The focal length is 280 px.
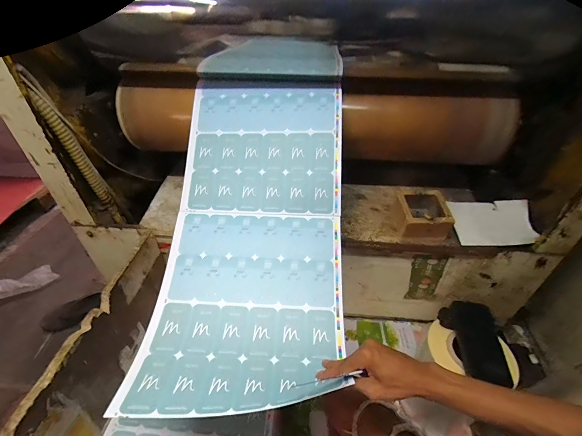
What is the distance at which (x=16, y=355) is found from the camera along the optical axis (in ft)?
3.940

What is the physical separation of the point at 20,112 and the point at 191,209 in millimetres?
407

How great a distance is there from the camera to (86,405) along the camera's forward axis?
22.28 inches

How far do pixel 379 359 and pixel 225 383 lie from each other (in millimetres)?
245

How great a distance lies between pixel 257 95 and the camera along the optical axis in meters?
0.696

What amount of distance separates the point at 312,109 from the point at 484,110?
1.558 ft

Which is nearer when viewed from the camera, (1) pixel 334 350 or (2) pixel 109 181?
(1) pixel 334 350

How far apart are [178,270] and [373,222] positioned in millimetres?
531

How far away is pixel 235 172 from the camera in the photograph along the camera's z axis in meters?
0.663

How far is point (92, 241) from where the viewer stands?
2.781 ft

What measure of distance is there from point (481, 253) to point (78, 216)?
1107mm

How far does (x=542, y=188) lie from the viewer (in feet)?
2.802

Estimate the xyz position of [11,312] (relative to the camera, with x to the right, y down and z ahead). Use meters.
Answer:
(-1.185, 0.399, 1.195)

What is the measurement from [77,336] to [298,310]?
0.431 metres

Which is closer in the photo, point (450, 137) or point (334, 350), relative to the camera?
point (334, 350)

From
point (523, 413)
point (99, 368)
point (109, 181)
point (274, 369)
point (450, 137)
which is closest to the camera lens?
point (523, 413)

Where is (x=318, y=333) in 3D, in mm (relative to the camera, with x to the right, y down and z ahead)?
(51, 215, 526)

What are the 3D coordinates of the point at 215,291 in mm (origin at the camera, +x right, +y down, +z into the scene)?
(-151, 147, 565)

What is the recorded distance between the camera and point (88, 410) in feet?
1.876

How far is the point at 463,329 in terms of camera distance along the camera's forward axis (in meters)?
0.620

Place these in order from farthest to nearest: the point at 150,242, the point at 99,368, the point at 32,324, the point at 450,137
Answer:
the point at 32,324 > the point at 450,137 > the point at 150,242 > the point at 99,368

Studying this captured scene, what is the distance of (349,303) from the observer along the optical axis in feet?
3.053
